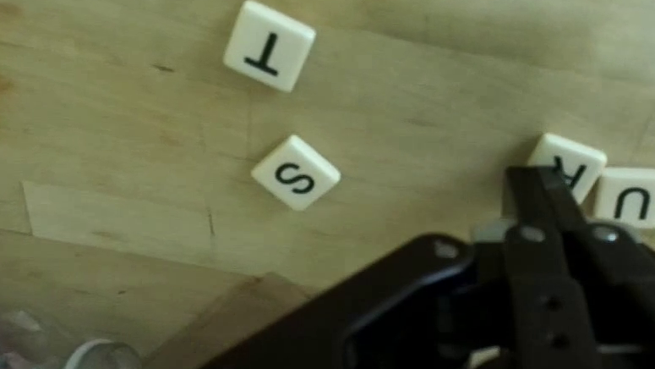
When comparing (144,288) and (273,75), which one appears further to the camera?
(144,288)

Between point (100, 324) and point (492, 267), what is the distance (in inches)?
6.65

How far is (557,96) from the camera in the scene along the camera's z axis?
153 mm

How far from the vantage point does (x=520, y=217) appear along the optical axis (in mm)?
136

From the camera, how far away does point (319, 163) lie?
0.581 feet

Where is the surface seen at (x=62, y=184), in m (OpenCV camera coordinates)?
(-0.080, -0.001, 0.204)

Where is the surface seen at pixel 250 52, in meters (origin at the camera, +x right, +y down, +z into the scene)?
(-0.019, -0.033, 0.158)

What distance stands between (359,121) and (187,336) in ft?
0.372

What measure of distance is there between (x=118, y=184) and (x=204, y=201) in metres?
0.026

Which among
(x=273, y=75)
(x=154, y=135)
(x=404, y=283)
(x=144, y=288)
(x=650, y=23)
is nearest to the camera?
(x=404, y=283)

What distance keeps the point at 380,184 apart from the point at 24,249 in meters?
0.125

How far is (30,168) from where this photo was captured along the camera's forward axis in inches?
7.98

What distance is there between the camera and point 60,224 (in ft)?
0.706

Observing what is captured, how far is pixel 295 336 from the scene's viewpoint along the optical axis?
99 mm

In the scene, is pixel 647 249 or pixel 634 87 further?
pixel 634 87

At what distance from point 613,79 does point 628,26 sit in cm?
1.4

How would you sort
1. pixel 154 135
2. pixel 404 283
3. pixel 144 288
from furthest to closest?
pixel 144 288
pixel 154 135
pixel 404 283

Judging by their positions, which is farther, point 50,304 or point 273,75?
point 50,304

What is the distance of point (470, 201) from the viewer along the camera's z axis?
0.178 m

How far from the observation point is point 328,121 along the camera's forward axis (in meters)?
0.171

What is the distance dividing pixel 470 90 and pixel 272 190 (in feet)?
0.212

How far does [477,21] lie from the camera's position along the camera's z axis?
0.479 feet

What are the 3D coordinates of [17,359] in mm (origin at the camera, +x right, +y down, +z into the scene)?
(-112, 63, 251)
